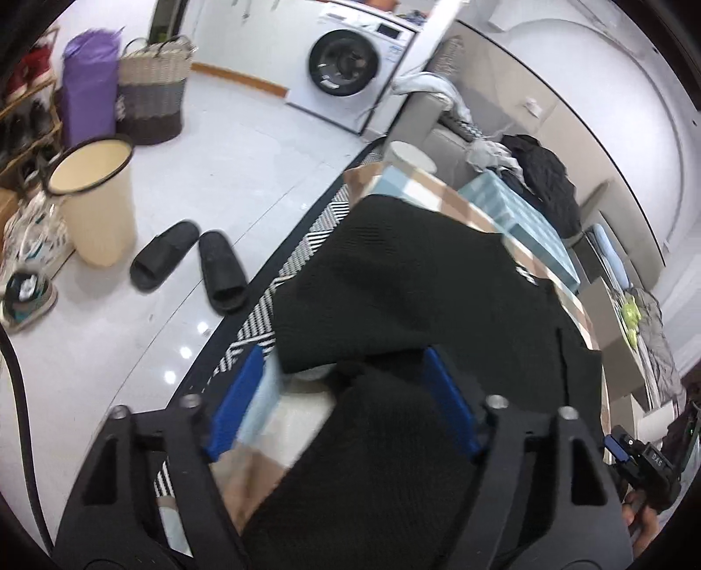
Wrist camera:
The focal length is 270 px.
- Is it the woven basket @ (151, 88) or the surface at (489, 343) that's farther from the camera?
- the woven basket @ (151, 88)
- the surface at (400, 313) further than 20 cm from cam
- yes
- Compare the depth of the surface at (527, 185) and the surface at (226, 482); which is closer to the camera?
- the surface at (226, 482)
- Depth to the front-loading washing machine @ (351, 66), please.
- approximately 162.7 cm
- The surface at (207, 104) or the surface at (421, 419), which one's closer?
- the surface at (421, 419)
